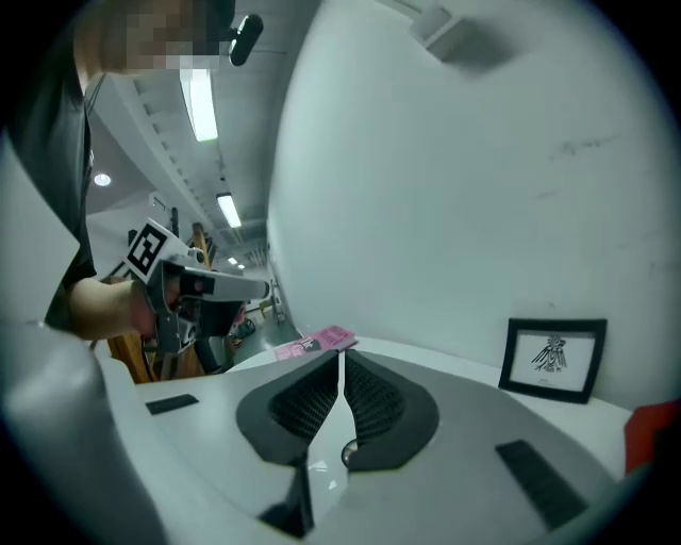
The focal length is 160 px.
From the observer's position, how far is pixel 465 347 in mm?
254

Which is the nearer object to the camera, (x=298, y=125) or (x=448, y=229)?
(x=448, y=229)

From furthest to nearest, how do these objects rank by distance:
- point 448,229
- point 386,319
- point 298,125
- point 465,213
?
point 298,125 → point 386,319 → point 448,229 → point 465,213

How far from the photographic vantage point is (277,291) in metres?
3.966

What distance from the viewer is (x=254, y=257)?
13.420 ft

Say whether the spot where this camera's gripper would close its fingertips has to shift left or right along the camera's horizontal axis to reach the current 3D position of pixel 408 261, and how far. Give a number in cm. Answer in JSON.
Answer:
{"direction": "right", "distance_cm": 15.8}

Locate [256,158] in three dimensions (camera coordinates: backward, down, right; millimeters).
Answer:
(-1625, -1414, -1055)

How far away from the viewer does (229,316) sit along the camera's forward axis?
7.74 inches

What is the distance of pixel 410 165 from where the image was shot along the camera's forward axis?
0.273 metres

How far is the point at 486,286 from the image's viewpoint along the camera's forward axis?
0.208 m

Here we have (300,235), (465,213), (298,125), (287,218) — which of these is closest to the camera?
(465,213)

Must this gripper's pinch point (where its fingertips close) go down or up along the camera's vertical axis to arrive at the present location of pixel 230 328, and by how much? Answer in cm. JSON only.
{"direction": "down", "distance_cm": 3.1}

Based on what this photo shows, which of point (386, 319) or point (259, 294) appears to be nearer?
point (259, 294)

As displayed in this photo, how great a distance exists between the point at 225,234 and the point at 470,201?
13.526 feet

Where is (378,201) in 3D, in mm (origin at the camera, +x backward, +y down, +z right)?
(-381, -175, 92)

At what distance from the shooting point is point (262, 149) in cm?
152.8

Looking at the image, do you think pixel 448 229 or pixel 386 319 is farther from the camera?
pixel 386 319

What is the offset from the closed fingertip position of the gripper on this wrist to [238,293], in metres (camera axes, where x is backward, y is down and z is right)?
(-0.069, -0.026, -0.118)

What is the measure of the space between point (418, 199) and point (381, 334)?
41.5 cm

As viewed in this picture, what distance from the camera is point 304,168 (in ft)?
2.388

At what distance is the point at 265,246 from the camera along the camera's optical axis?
153.77 inches

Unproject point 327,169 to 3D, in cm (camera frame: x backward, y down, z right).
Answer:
(-54.9, -38.5, -5.4)

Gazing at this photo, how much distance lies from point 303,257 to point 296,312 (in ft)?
4.055

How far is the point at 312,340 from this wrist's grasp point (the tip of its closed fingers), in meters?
0.457

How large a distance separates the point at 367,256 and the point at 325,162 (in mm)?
405

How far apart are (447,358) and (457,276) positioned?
18.2 cm

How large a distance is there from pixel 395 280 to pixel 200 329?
40.9 cm
